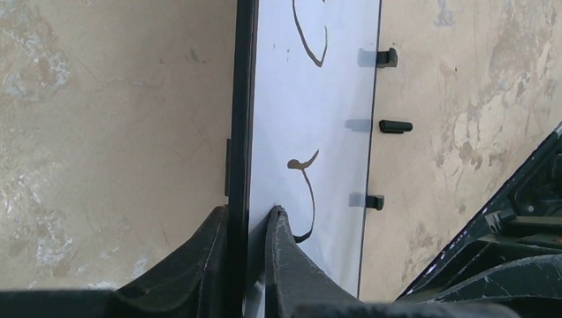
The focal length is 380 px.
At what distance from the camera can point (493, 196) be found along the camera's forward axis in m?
0.527

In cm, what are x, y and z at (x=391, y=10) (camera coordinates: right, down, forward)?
(12.0, -16.1, 41.1)

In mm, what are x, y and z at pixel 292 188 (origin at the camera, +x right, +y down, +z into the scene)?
(5, 13, 166)

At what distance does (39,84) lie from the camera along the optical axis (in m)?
0.277

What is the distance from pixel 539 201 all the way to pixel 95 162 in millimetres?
587

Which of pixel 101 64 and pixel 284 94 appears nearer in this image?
pixel 284 94

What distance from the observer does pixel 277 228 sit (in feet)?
0.386

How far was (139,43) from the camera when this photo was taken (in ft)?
1.000

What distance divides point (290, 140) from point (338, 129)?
0.260 feet

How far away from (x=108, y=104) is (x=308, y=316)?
30.7 cm

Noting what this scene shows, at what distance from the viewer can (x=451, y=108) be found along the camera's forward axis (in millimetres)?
470

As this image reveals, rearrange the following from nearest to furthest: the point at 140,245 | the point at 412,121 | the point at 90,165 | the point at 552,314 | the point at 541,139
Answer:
1. the point at 552,314
2. the point at 90,165
3. the point at 140,245
4. the point at 412,121
5. the point at 541,139

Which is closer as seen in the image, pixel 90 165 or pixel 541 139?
pixel 90 165

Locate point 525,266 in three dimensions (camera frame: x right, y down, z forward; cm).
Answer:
(13.1, 5.7, 20.6)

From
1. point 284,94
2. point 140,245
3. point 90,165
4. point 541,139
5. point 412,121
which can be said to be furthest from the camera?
point 541,139

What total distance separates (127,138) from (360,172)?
0.623 ft

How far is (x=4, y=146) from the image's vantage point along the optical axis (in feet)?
0.894

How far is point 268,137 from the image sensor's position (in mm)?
138

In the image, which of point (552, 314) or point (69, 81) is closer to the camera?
point (552, 314)

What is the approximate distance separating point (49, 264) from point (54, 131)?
4.21 inches

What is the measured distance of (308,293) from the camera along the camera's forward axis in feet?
0.244

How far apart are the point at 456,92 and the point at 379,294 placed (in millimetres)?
263

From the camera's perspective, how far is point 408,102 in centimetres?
43.9
